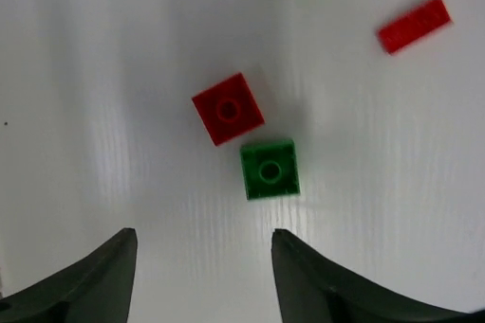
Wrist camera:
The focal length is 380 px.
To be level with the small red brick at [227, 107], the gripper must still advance 9 centimeters.
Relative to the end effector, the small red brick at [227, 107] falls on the right.
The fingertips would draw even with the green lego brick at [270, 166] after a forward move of 7 centimeters.
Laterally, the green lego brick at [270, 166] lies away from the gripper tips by 4 centimeters right.
